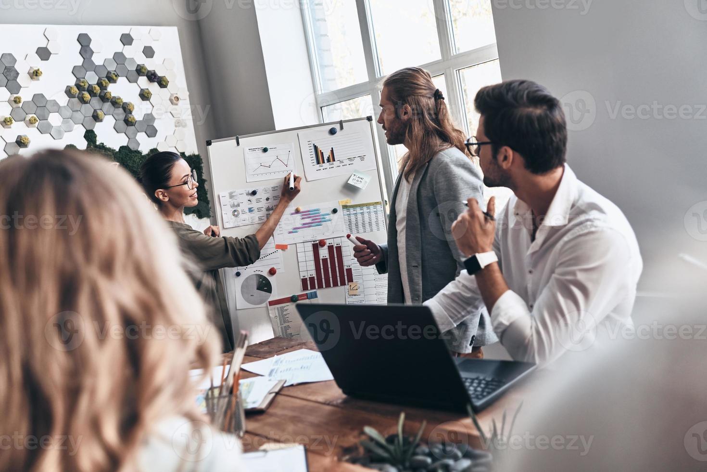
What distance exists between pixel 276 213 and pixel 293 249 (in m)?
0.22

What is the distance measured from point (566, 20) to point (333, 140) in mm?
1381

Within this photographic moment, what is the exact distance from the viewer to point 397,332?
3.47ft

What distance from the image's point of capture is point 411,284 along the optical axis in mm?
2242

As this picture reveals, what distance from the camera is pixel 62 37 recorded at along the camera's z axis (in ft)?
10.6

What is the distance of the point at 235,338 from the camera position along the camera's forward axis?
3021 millimetres

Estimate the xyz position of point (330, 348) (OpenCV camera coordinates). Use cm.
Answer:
(-5, 26, 124)

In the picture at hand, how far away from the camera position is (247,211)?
9.81 ft

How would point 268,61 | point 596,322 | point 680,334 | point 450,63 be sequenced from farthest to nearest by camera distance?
point 268,61 → point 450,63 → point 596,322 → point 680,334

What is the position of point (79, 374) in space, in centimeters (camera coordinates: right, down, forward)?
(-29, 15, 58)

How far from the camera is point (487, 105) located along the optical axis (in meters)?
1.60

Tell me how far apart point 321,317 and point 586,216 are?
2.34 feet

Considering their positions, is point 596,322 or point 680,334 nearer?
point 680,334

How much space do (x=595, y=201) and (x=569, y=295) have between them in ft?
0.87

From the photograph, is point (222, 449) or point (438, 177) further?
point (438, 177)

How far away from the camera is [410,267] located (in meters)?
2.24

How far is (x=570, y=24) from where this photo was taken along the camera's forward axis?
2006mm

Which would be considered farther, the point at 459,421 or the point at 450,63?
the point at 450,63

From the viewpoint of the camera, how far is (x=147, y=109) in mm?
3557

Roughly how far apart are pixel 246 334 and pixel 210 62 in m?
3.29

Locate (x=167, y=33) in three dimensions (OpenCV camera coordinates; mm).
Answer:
(-1277, -1386, 3689)

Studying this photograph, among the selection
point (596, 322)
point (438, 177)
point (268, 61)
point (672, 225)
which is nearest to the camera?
point (596, 322)

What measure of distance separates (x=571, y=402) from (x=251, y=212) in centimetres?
224
